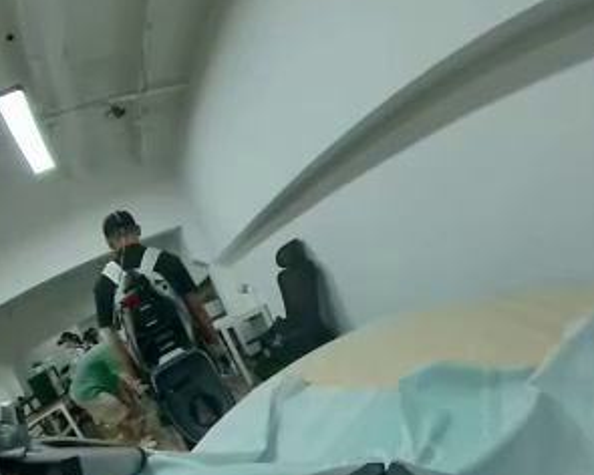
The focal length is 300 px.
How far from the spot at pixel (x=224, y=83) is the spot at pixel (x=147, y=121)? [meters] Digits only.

1.40

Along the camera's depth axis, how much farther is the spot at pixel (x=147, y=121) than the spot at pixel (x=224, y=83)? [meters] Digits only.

0.98

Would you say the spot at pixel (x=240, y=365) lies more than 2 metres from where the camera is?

Yes.

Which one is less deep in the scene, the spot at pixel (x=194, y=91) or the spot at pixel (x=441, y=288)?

spot at pixel (x=441, y=288)

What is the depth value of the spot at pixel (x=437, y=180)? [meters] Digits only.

1.18

